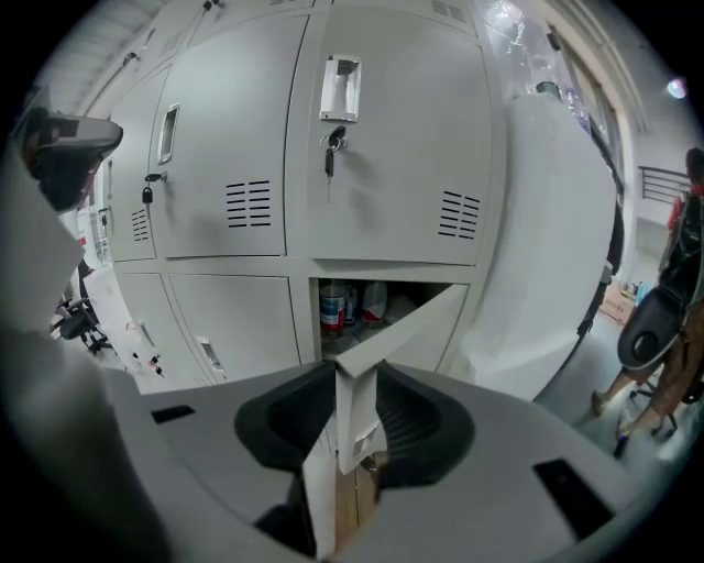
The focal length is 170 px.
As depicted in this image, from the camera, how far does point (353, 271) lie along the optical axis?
227 millimetres

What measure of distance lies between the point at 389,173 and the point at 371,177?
0.024 meters

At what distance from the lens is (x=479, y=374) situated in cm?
24.9

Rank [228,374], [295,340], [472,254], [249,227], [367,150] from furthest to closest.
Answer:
1. [228,374]
2. [295,340]
3. [472,254]
4. [249,227]
5. [367,150]

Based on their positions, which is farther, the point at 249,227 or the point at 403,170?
the point at 249,227

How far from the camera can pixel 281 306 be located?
245 millimetres

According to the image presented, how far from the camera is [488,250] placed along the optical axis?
0.738 feet

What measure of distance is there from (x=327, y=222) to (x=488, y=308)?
0.344m

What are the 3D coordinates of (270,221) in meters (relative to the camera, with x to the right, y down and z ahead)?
(-0.112, -0.079, 0.197)

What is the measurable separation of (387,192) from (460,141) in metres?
0.136

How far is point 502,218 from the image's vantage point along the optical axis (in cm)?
22.6

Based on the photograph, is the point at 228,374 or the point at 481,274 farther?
the point at 228,374

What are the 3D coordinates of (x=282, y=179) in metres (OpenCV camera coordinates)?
(-0.092, -0.128, 0.180)

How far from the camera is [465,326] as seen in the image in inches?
11.03

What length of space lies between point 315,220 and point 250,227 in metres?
0.094

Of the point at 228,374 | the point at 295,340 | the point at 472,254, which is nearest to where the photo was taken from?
the point at 472,254

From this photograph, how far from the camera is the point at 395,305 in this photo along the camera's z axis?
1.521 feet

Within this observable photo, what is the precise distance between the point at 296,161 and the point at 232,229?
0.416ft

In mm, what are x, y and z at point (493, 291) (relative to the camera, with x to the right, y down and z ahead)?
(275, 20, 275)

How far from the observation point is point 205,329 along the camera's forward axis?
0.261 meters

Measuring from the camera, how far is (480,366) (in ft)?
0.826

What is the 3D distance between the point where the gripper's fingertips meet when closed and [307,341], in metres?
0.191

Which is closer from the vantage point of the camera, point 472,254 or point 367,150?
point 367,150

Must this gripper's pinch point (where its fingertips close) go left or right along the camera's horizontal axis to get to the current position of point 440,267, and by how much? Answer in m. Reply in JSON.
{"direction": "right", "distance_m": 0.134}

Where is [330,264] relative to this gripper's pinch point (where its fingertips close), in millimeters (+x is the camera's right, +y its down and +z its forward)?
(-26, -76, 116)

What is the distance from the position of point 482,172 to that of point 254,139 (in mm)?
316

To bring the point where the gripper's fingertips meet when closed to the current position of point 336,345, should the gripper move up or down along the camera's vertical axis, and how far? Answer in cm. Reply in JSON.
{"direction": "down", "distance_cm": 10.5}
